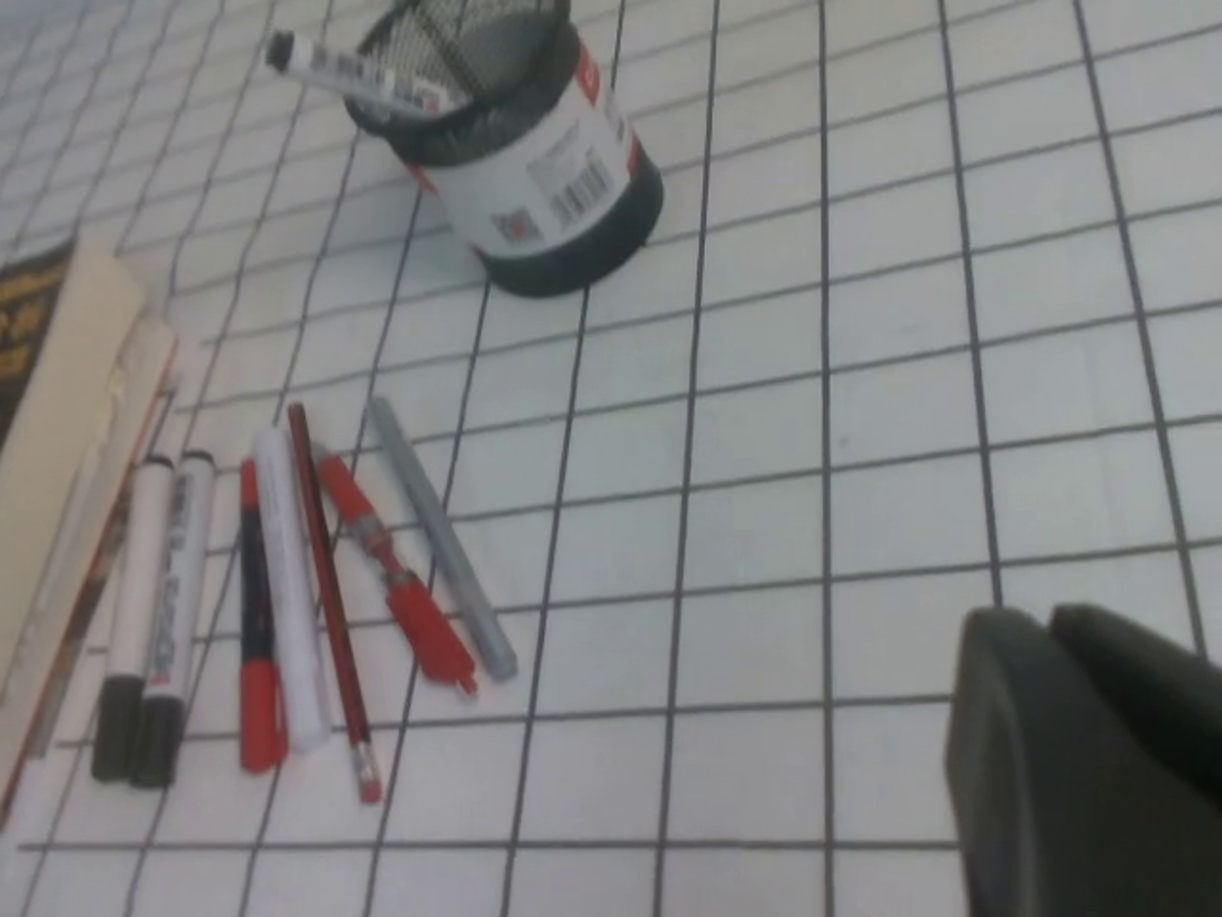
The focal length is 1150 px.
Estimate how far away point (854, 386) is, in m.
0.380
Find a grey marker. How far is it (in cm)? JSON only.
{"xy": [493, 648], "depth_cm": 38.1}
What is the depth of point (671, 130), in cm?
49.0
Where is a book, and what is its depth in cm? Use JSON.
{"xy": [86, 354], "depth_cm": 51.7}
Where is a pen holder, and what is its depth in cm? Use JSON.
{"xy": [541, 172], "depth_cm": 41.3}
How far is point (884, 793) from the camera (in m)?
0.309
